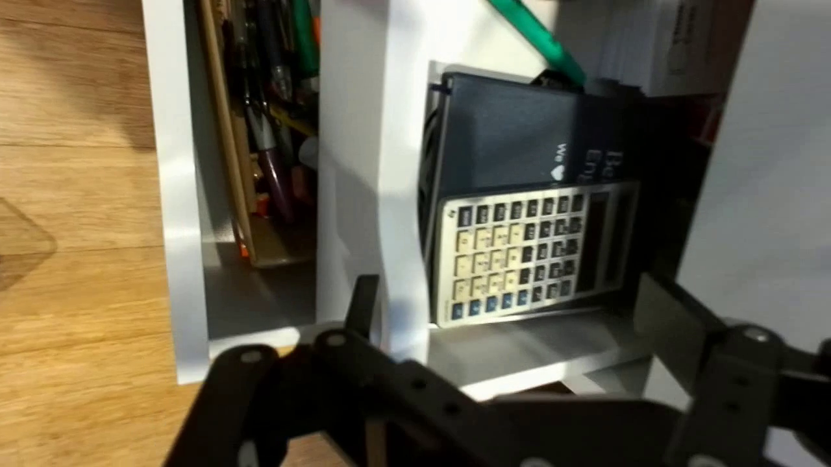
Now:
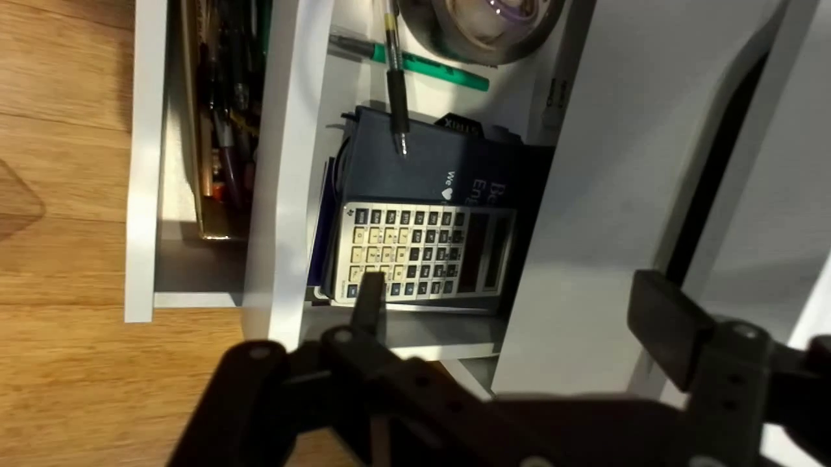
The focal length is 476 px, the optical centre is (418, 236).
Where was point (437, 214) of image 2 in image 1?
[552, 200]
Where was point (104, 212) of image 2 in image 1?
[121, 238]
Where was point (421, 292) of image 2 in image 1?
[535, 299]
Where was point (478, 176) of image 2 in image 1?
[592, 146]
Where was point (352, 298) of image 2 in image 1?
[455, 320]
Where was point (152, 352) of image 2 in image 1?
hidden
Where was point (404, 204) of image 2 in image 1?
[513, 194]
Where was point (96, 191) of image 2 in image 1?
[108, 216]
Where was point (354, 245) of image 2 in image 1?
[458, 254]
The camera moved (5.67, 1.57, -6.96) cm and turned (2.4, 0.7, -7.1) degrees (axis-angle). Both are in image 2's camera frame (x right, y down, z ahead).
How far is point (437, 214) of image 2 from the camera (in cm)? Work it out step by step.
Same point in image 1: (552, 200)
Lens distortion: small
With the camera's turn undone = (552, 200) rotated by (-2.4, -0.7, 7.1) degrees = (548, 236)
Disparity in x = 548 − 437 = 111 px
Pixels from centre = 548 − 418 = 130 px
Depth = (focal length × move right − pixels from centre × move ahead) / disparity = (476 × 5.67 − 130 × (-6.96)) / 111 = (2698.92 − (-904.8)) / 111 = 3603.72 / 111 = 32.5 cm
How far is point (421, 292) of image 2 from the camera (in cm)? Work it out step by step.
Same point in image 1: (535, 299)
Lens distortion: small
With the camera's turn undone = (535, 299) rotated by (-2.4, -0.7, 7.1) degrees = (520, 333)
Disparity in x = 520 − 421 = 99 px
Pixels from centre = 520 − 418 = 102 px
Depth = (focal length × move right − pixels from centre × move ahead) / disparity = (476 × 5.67 − 102 × (-6.96)) / 99 = (2698.92 − (-709.92)) / 99 = 3408.84 / 99 = 34.4 cm
